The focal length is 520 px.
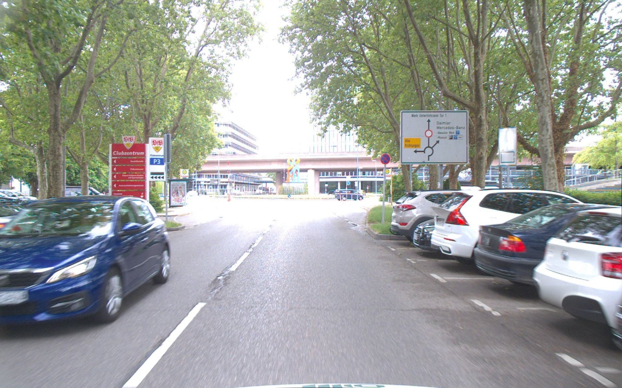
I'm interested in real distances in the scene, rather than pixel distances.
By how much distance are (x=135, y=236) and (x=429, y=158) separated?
1398cm

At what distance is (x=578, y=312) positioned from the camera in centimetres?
543

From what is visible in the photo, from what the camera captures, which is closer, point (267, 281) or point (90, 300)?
point (90, 300)

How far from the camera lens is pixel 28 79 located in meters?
31.5

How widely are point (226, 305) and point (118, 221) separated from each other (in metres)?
2.39

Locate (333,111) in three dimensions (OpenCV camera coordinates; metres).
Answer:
(1.18, -5.14, 35.30)

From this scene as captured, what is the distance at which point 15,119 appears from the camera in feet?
138

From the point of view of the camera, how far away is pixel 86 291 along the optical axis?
6097 millimetres

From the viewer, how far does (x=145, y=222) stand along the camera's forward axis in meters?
7.52

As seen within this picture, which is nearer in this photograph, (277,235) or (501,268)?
(501,268)

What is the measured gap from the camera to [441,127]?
1941 centimetres

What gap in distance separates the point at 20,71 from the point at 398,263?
2927cm

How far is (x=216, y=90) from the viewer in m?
40.6

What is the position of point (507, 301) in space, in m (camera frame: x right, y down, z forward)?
(2.77, 1.53, 7.60)

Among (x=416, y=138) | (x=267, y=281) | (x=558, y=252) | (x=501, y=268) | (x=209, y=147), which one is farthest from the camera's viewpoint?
(x=209, y=147)

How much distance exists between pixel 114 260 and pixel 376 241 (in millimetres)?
11128

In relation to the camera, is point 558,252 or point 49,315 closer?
point 558,252

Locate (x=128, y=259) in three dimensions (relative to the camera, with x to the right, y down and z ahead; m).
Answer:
(-2.42, 0.85, 6.75)

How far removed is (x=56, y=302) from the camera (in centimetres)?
588

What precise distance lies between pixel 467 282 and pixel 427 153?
10.7 m

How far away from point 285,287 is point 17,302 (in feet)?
12.6

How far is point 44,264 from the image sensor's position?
6.08 meters

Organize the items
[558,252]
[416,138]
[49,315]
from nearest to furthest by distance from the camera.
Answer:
[558,252]
[49,315]
[416,138]
